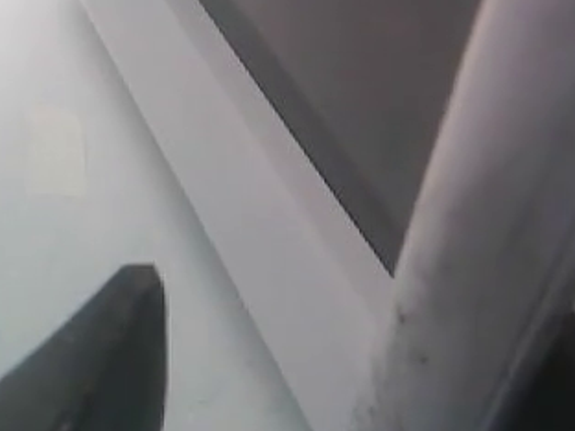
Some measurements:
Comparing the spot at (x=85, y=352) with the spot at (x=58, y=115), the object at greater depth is the spot at (x=58, y=115).
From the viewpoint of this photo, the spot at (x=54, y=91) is 13 in away.
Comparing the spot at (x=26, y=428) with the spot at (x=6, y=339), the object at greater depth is the spot at (x=6, y=339).
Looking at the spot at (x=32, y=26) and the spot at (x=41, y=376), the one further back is the spot at (x=32, y=26).
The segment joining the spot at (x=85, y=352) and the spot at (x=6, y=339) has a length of 7 in.
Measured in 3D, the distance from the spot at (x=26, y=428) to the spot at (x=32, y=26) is 12 in.
